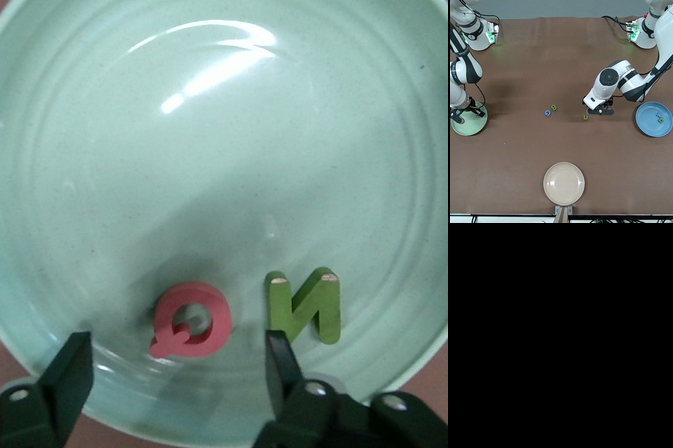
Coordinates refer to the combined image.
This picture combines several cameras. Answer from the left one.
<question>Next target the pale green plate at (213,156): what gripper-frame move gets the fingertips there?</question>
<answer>The end effector reaches the pale green plate at (213,156) with its fingertips after moving 14 mm to the right, 77 mm up and 8 mm forward.</answer>
